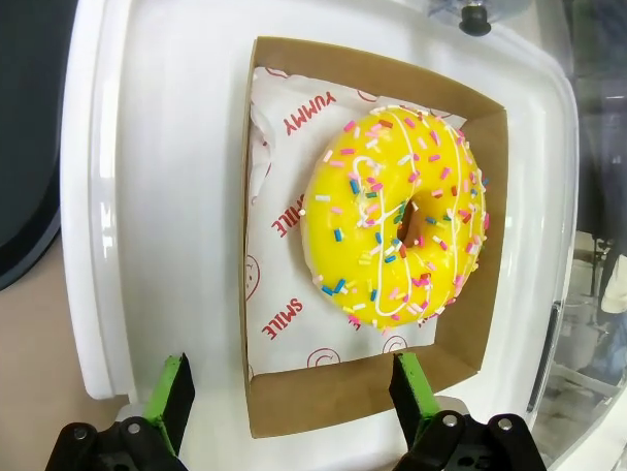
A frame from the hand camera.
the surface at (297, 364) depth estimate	163 millimeters.
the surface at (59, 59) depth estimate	108 millimeters.
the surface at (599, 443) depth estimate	494 millimeters.
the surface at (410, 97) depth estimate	162 millimeters.
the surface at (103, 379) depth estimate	108 millimeters.
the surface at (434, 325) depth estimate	197 millimeters.
